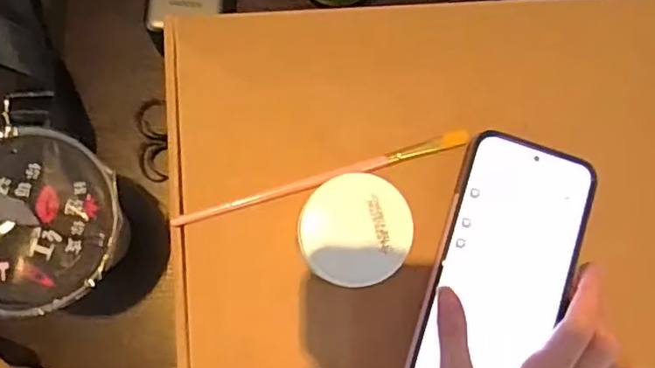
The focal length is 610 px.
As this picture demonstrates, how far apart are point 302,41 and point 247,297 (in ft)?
0.510

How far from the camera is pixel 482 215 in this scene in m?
0.357

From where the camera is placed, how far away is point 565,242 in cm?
35.9

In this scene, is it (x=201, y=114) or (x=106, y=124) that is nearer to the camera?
(x=201, y=114)

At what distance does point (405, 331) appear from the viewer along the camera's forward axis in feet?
1.143

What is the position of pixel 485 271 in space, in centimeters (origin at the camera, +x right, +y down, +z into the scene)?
(9.1, 5.0, 35.0)

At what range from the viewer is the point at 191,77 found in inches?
14.24

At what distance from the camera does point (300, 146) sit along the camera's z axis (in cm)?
36.0

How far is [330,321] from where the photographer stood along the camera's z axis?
0.351 meters

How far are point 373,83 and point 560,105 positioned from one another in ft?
0.420

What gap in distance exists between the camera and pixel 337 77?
14.36 inches

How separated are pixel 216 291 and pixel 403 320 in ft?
0.358

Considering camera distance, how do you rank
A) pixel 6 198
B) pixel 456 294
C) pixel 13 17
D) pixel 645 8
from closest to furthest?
1. pixel 6 198
2. pixel 456 294
3. pixel 645 8
4. pixel 13 17

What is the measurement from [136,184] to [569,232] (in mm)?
294

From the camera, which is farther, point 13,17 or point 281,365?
point 13,17

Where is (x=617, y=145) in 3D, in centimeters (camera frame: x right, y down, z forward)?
(19.0, -2.5, 40.0)

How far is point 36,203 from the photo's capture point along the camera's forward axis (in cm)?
30.8

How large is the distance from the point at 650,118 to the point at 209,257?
29.8 centimetres

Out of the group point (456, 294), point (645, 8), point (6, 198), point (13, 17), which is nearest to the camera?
point (6, 198)

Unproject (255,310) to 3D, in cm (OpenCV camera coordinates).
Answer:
(-4.1, 7.3, 35.0)

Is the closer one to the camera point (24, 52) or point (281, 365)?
point (281, 365)

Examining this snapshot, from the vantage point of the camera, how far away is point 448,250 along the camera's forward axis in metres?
0.353

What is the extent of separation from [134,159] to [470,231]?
0.245 m
